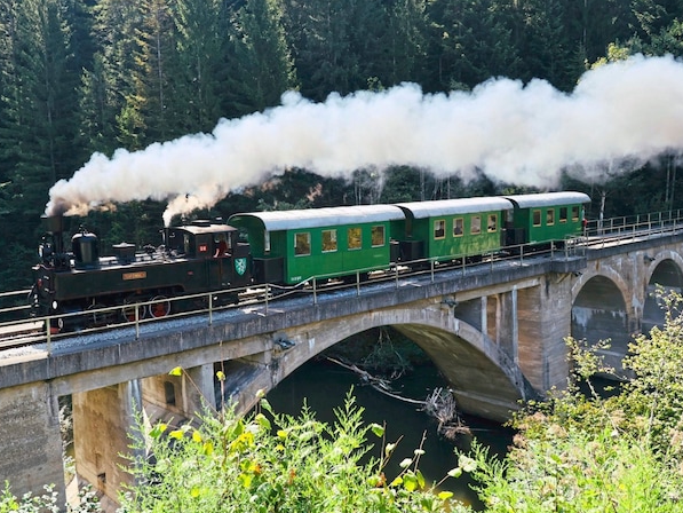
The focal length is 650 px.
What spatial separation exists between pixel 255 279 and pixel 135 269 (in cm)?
351

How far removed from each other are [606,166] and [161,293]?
104 ft

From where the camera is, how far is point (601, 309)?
3063 centimetres

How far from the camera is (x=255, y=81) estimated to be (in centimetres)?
3632

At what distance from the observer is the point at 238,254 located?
15413 millimetres

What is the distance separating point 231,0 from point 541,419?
171ft

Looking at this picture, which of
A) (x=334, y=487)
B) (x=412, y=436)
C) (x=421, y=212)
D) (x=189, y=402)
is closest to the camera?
(x=334, y=487)

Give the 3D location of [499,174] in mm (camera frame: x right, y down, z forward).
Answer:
(8233, -4275, 34500)

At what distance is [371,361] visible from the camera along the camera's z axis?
104ft

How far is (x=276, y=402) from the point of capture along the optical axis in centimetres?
2771

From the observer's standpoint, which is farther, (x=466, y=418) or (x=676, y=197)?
(x=676, y=197)

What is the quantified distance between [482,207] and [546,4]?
99.2 ft

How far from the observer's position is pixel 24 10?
40.8 metres

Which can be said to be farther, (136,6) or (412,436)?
(136,6)

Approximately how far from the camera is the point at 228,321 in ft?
44.7

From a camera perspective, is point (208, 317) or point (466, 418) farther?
point (466, 418)

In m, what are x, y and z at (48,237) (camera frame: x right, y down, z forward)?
(-6.15, -0.40, 13.42)

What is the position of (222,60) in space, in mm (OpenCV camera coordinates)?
(-7147, -11771, 38843)

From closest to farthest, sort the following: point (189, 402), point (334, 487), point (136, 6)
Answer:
point (334, 487)
point (189, 402)
point (136, 6)

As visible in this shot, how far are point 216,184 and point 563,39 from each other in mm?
33482

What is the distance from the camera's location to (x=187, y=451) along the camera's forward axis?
16.8 feet

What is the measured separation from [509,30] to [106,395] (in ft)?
128

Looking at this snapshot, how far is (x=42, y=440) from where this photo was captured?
1024 centimetres
